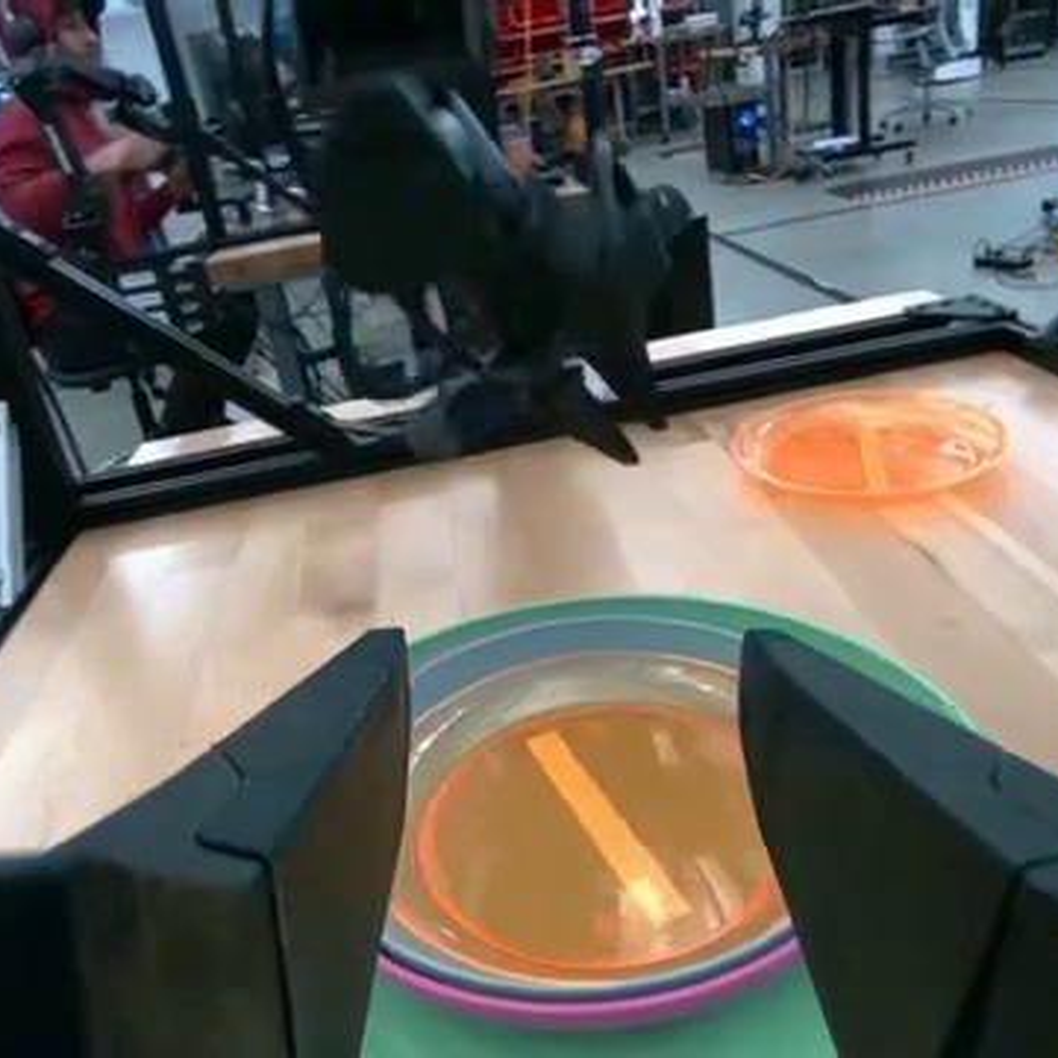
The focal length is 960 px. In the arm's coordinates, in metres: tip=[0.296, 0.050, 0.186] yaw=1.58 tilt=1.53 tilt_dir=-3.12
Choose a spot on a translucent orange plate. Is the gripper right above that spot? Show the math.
Translucent orange plate: pixel (580, 818)
Spot straight below the gripper: below the picture
Offset right in the picture: about -0.008 m
Offset up in the picture: about 0.167 m
Picture right, in the arm's axes = (cos(yaw), sin(yaw)) = (cos(1.58), sin(1.58)) = (-0.009, 1.000)
Picture up, in the arm's axes = (-sin(yaw), cos(yaw)) = (-1.000, -0.009)
Move = offset right * picture right + offset up * picture up = -0.008 * (-0.009, 1.000) + 0.167 * (-1.000, -0.009) = (-0.167, -0.010) m
Goal = tip + move = (0.296, 0.050) + (-0.167, -0.010) = (0.129, 0.040) m
Distance to move = sqrt((-0.167)^2 + (-0.010)^2) = 0.167 m
Lined up (within 0.02 m)? 0.167 >= 0.02, so no
